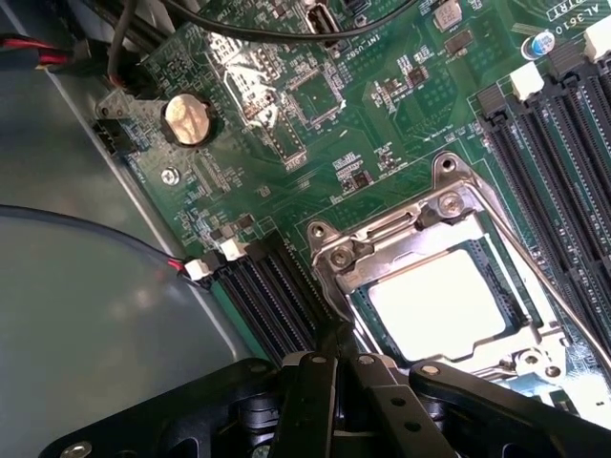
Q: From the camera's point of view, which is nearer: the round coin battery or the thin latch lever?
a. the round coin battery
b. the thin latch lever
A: b.
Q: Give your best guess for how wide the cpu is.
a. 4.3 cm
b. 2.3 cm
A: a.
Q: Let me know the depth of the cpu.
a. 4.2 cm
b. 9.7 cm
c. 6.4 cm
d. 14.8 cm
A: d.
